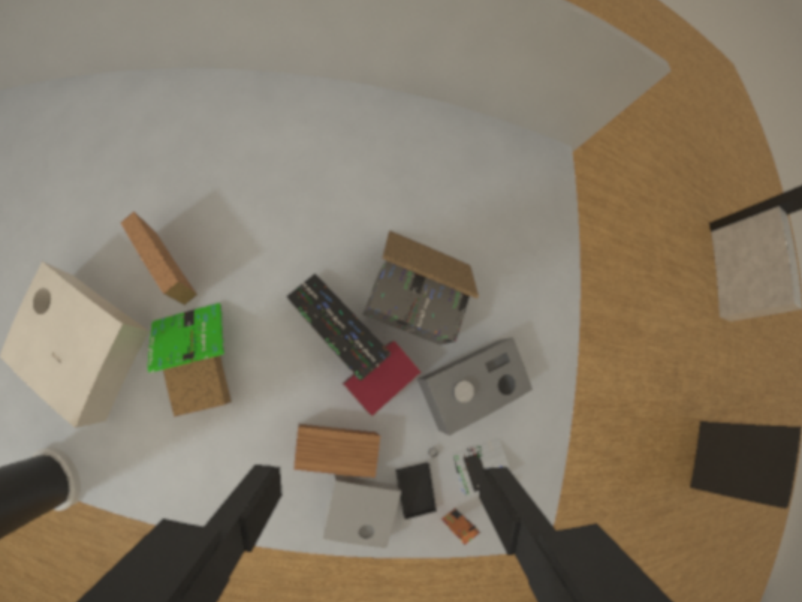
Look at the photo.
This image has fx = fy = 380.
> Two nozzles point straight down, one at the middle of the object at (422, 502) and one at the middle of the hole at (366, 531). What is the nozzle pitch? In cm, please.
~8.1 centimetres.
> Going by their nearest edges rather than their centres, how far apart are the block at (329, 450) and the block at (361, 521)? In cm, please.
~0.9 centimetres.
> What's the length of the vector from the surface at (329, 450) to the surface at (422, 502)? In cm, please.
~15.0 centimetres.
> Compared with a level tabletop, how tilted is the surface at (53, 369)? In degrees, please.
~1 deg.
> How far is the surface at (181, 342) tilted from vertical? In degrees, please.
~55 deg.
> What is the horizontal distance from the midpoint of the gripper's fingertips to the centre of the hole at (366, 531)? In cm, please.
~15.9 centimetres.
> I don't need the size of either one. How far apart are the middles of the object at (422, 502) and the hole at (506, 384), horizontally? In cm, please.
~17.5 centimetres.
